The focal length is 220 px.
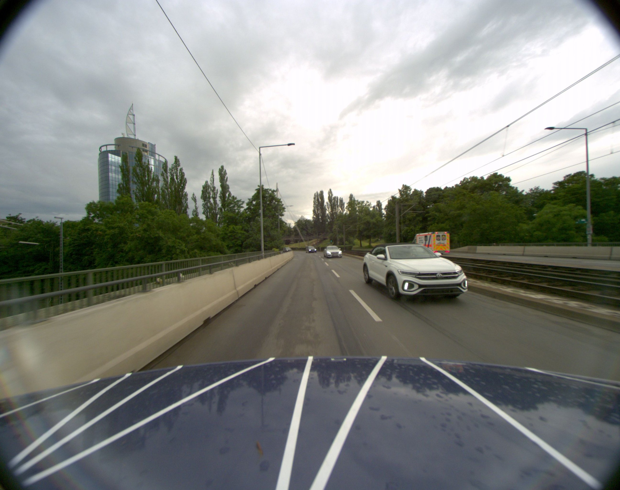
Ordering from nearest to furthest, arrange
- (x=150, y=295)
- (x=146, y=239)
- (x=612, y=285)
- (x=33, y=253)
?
(x=150, y=295)
(x=612, y=285)
(x=146, y=239)
(x=33, y=253)

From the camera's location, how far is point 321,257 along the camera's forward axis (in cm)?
2788

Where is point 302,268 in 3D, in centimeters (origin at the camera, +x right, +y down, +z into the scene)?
(-62, 158, 1621)

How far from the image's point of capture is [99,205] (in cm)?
3146

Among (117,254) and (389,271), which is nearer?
(389,271)

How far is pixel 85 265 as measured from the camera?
30.0m

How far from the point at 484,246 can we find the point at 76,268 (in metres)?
56.8

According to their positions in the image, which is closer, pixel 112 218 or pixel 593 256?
pixel 593 256

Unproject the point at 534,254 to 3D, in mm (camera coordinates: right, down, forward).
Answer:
(20482, 644, 19993)

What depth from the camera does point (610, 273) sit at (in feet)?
30.5

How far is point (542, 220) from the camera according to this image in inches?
984

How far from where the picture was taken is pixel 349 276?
36.6 feet

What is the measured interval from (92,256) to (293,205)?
33.8m

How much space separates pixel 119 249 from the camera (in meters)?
28.0

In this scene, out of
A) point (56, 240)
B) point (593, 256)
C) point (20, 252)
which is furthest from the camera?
point (20, 252)

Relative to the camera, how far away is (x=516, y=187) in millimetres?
42875

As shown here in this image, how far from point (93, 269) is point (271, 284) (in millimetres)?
34594

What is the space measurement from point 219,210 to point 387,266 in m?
80.4

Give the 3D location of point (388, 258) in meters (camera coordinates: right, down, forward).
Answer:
(3.17, 0.43, 8.91)

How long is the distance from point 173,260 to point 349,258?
20574mm

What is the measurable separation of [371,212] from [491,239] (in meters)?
38.5

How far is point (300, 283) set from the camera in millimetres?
9559
